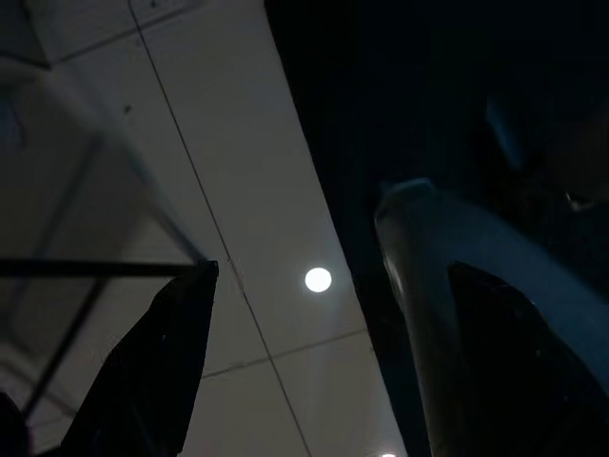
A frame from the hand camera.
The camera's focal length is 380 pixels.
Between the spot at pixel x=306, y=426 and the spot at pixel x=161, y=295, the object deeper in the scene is the spot at pixel x=306, y=426.
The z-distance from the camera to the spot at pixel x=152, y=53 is 0.607 meters.
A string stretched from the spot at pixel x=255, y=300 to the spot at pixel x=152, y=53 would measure 0.441 meters.
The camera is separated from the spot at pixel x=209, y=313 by 0.105 meters.
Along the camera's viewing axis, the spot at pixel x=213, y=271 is 0.108 meters out.
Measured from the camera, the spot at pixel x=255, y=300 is 0.669 meters away.
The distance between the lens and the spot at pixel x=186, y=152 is 0.631 meters.
